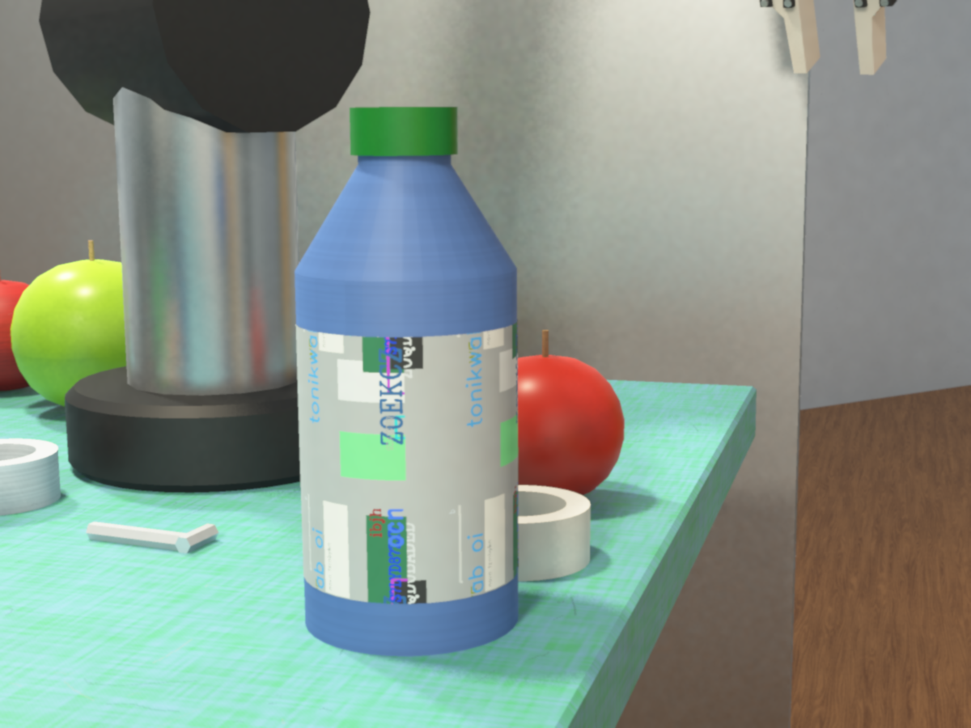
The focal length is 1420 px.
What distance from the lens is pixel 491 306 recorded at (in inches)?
15.13

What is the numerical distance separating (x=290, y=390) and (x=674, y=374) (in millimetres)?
451

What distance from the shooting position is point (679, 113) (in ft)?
3.140

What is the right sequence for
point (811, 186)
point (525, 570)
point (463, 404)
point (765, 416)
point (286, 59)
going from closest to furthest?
point (463, 404), point (525, 570), point (286, 59), point (765, 416), point (811, 186)

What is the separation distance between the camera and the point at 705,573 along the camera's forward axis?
3.296 feet

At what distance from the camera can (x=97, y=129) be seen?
108.2 cm

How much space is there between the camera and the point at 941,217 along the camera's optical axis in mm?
4551

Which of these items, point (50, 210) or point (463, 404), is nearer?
point (463, 404)

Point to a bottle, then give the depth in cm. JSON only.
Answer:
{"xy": [408, 402], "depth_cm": 37.7}

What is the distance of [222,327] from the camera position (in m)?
0.577

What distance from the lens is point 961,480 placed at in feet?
11.432

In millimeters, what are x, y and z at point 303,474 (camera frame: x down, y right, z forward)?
(31, -51, 401)

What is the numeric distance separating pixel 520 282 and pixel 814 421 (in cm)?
331.3

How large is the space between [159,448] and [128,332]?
66mm

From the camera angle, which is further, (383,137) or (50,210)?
(50,210)

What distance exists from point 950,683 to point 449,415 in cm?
205.6

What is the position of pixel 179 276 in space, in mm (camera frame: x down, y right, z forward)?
(-35, -123, 573)

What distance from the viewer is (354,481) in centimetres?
38.4
